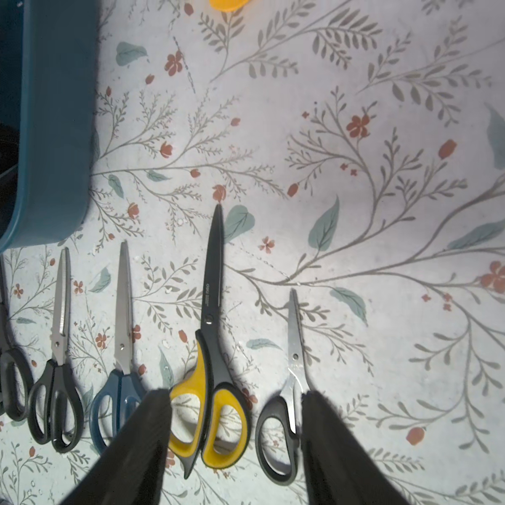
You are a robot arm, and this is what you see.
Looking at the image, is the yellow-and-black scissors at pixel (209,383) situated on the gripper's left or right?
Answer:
left
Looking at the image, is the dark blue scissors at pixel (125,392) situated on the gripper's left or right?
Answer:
left
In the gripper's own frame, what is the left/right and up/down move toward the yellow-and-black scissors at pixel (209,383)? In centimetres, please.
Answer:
left: 1.8 cm, down: 8.1 cm
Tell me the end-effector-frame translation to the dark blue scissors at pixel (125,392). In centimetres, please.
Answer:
left: 8.8 cm, down: 11.2 cm, forward: 9.2 cm
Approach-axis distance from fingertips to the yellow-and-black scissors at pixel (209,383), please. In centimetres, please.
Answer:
~7.6 cm
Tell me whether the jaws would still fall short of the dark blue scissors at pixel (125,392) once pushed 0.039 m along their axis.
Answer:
yep
